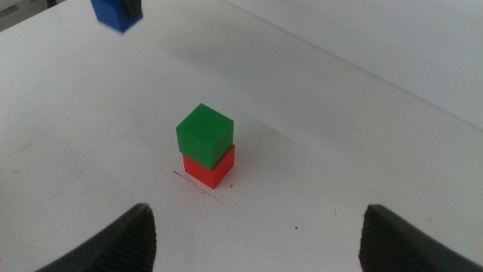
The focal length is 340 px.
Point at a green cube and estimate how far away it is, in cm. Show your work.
Position in the image: (205, 129)
Opposite edges: (182, 121), (228, 149)
Size in pixels = sqrt((228 - 182)^2 + (149 - 121)^2) = 54 px
True size: about 7.0 cm
Distance from the camera = focal length * true size / size in pixels = 340 * 7.0 / 54 = 44.1 cm
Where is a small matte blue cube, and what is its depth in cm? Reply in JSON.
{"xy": [106, 14], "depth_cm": 48.6}
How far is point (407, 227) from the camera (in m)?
0.10
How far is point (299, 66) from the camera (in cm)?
62.7
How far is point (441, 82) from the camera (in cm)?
56.4
